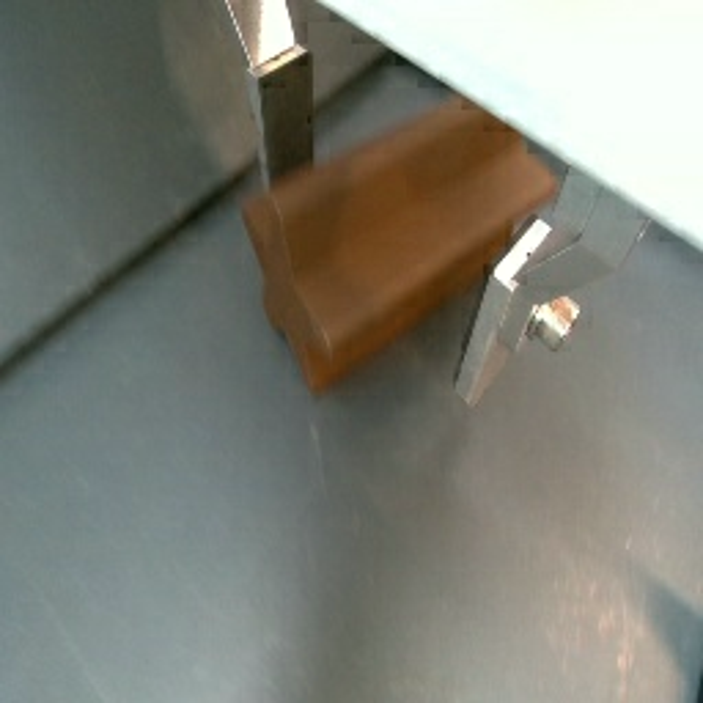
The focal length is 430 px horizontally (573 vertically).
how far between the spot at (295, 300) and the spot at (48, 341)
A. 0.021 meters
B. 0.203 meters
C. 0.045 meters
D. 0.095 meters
D

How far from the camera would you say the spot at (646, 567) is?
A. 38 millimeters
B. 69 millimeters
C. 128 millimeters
C

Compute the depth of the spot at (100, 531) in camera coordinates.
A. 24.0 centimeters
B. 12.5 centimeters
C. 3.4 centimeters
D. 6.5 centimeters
B

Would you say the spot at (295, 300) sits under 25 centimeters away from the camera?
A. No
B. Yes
B

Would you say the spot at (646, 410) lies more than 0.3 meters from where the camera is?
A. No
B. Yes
A

